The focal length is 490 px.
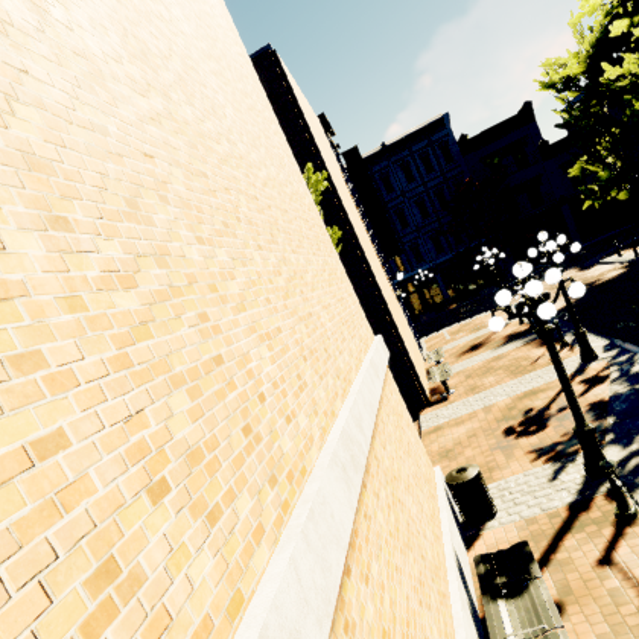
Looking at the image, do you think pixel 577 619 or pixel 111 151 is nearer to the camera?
pixel 111 151

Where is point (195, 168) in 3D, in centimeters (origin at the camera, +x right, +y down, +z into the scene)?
(-80, -96, 337)

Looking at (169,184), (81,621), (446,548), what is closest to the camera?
(81,621)

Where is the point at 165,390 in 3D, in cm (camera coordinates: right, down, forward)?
(-58, 28, 185)

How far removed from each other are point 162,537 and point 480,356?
18608mm

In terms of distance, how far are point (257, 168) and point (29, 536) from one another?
4644mm

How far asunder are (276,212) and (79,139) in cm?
310

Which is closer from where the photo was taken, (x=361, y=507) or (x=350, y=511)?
(x=350, y=511)

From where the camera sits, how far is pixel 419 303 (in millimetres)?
42354

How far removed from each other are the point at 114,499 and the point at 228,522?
59 centimetres

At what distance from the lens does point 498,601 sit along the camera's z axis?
505 cm

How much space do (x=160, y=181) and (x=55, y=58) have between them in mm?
655

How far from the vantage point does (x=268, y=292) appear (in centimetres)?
367

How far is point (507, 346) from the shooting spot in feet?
60.6

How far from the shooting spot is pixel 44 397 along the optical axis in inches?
51.7

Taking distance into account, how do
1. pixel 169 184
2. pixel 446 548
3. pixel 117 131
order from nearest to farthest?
pixel 117 131
pixel 169 184
pixel 446 548

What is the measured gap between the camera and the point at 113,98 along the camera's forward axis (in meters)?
2.64

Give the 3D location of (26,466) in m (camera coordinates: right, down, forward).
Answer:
(-0.70, 0.36, 1.16)

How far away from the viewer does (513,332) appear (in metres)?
20.3

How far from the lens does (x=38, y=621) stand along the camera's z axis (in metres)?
1.00

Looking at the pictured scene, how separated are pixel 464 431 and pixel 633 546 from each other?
6.31 metres

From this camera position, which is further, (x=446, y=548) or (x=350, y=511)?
(x=446, y=548)

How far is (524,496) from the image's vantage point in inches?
310
